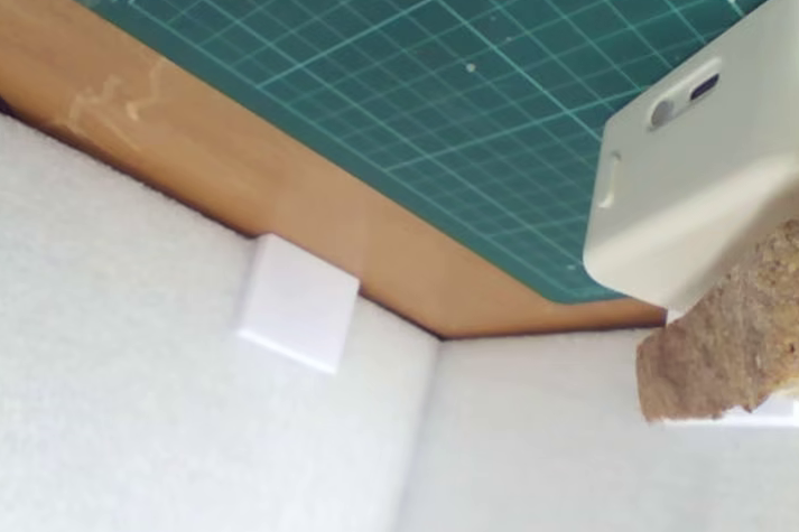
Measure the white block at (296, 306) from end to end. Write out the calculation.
True size ≈ 6.3 cm
Edges: (281, 352), (313, 255)
Size in the image = √((313 − 281)² + (352 − 255)²) = 102 px
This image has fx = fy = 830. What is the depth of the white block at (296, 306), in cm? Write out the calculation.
Depth = focal length × true size ÷ size in the image = 830 × 6.3 ÷ 102 = 51.3 cm
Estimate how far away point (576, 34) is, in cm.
27.1
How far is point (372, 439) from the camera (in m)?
0.55
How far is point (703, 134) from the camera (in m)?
0.25
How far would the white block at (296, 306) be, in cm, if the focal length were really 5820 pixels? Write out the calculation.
Depth = focal length × true size ÷ size in the image = 5820 × 6.3 ÷ 102 = 359.5 cm
